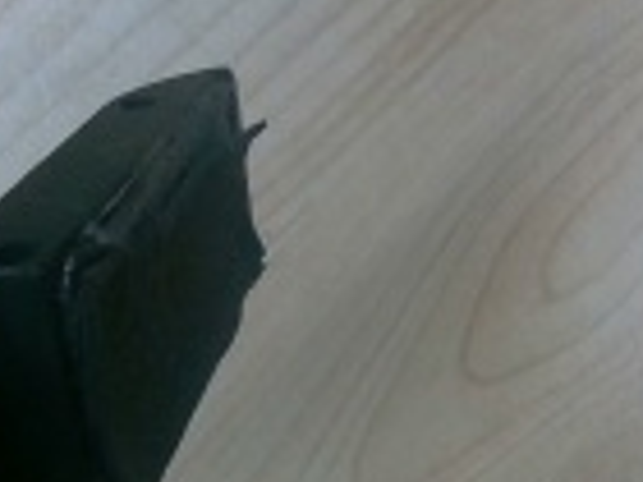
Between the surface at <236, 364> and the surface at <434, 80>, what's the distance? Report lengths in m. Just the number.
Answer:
0.064
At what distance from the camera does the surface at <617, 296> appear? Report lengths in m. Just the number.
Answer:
0.184
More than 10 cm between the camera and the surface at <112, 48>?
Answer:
Yep
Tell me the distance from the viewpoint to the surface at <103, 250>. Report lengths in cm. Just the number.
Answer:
7.9
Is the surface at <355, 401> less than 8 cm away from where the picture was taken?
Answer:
Nope
